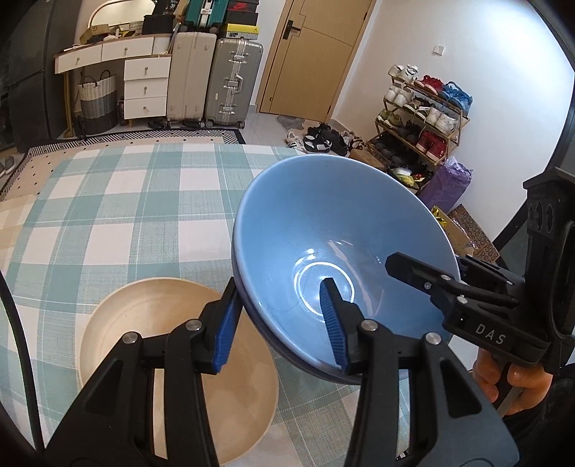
Next: the worktop @ x=107, y=201 or the point at x=378, y=92, which is closer to the camera?

the worktop @ x=107, y=201

Can you estimate how far the cream bowl @ x=242, y=389 is from the point at x=268, y=71 (cm)? A rough figure will do.

231 centimetres

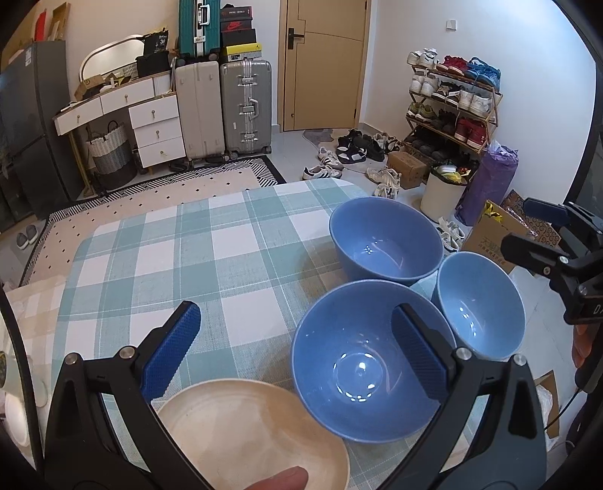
Next: the point at x=420, y=258 or the checked tablecloth @ x=188, y=245, which is closer to the camera?

the point at x=420, y=258

Can you estimate how far the point at x=259, y=42 is from the checked tablecloth @ x=188, y=245 (cm)? A rough figure will do.

194 centimetres

